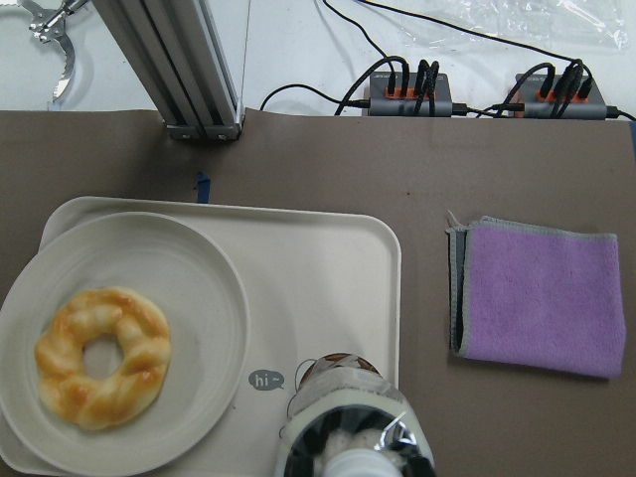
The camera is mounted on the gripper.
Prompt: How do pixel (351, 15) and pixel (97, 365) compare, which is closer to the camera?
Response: Pixel (97, 365)

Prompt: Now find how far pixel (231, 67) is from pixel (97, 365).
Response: 38.7 cm

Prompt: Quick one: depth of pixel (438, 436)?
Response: 35.7 cm

